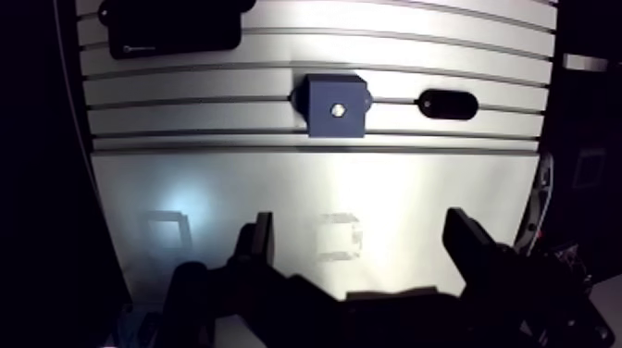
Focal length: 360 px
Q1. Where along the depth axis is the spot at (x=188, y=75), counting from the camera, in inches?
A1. About 19.3 inches from the camera.

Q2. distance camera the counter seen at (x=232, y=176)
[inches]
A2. Somewhere near 21.6 inches.

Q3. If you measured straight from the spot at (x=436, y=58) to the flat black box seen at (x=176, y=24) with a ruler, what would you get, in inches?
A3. Around 15.2 inches, point to point.

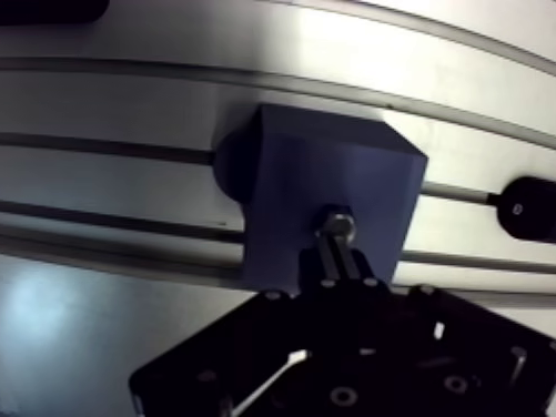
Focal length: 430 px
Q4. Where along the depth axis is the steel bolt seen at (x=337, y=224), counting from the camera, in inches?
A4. About 7.2 inches from the camera.

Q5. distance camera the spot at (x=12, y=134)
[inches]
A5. Somewhere near 9.3 inches.

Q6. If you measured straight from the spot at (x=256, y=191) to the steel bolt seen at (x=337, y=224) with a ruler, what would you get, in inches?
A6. Around 1.5 inches, point to point.

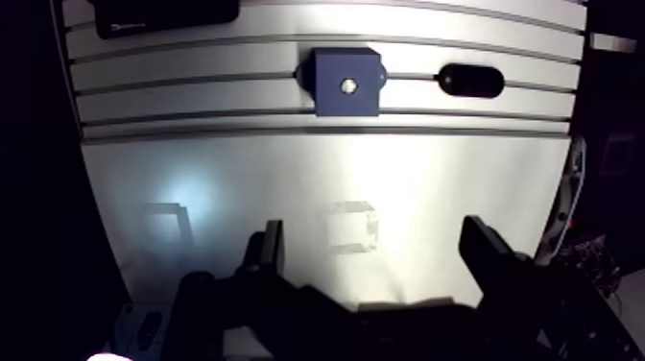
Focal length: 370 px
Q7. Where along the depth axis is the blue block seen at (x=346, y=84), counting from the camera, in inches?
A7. About 16.1 inches from the camera.

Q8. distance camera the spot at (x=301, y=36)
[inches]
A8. Somewhere near 17.7 inches.

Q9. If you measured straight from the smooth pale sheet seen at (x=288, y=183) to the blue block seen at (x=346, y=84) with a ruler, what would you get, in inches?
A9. Around 7.1 inches, point to point.

